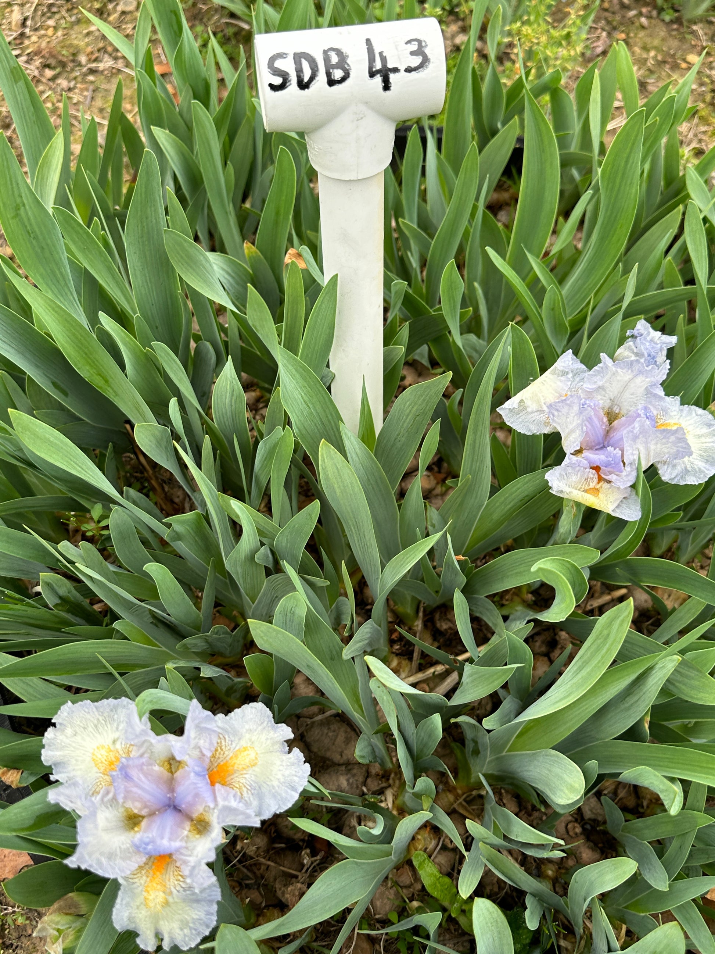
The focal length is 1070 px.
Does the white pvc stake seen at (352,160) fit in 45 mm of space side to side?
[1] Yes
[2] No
[2] No
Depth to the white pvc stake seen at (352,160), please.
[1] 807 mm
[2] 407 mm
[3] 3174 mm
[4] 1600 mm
[2] 407 mm
